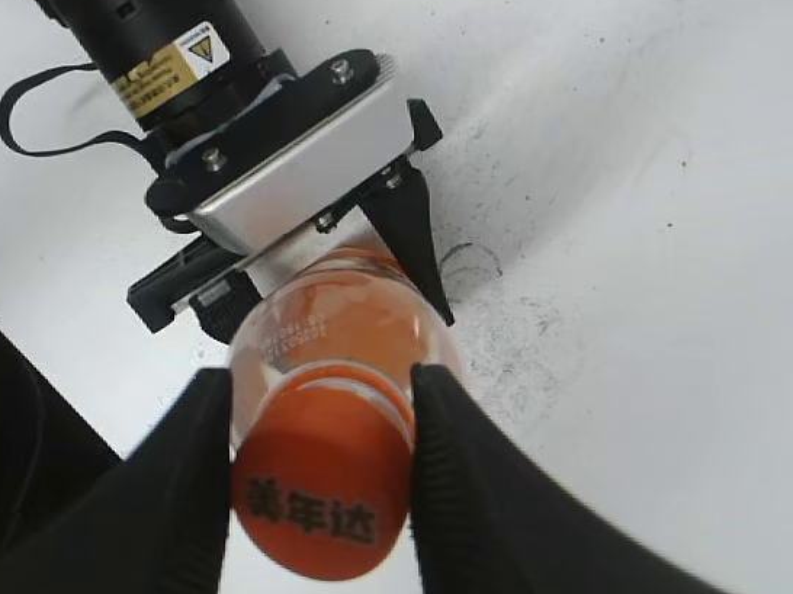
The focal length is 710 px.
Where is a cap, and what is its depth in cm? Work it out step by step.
Location: (323, 464)
Edge pixels: (314, 577), (329, 364)
Size in pixels = √((329 - 314)² + (577 - 364)²) = 214 px
True size ≈ 3.4 cm
Depth = focal length × true size / size in pixels = 710 × 3.4 / 214 = 11.3 cm
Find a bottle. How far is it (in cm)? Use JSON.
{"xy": [326, 350], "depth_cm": 13.9}
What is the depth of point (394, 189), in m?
0.28
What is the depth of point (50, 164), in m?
0.35
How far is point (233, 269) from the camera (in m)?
0.28
